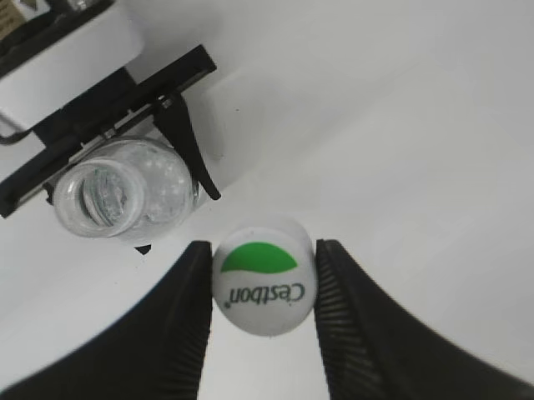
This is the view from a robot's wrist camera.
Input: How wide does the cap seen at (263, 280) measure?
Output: 1.1 in
